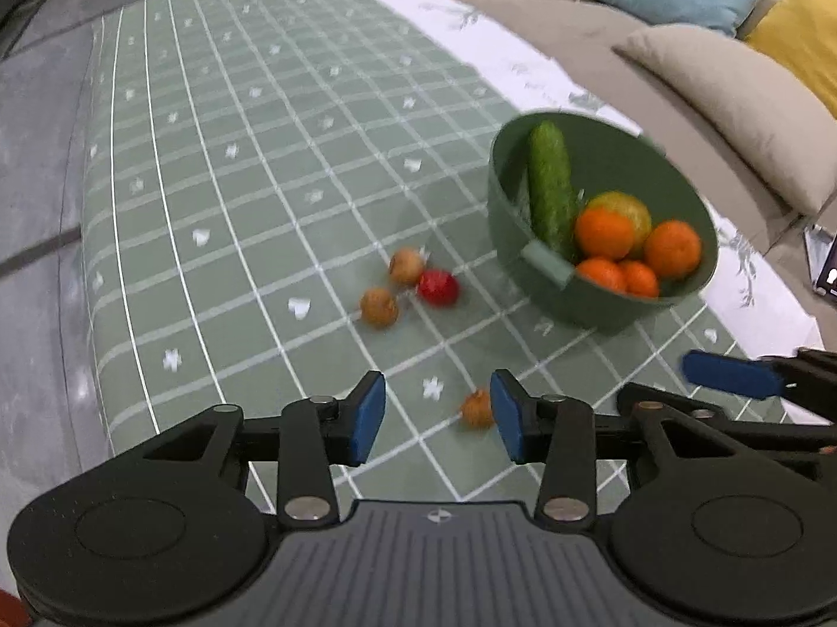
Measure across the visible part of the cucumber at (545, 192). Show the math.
True size ≈ 3.5 cm
Endpoints: (529, 194), (574, 190)
Apparent size = √((574 - 529)² + (194 - 190)²) = 45 px
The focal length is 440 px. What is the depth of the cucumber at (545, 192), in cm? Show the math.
Depth = focal length · true size / apparent size = 440 · 3.5 / 45 = 34.2 cm
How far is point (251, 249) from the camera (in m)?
0.31
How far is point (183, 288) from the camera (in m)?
0.28
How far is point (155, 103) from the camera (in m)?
0.40
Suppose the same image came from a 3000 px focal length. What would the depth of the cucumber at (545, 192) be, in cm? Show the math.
Depth = focal length · true size / apparent size = 3000 · 3.5 / 45 = 233.3 cm
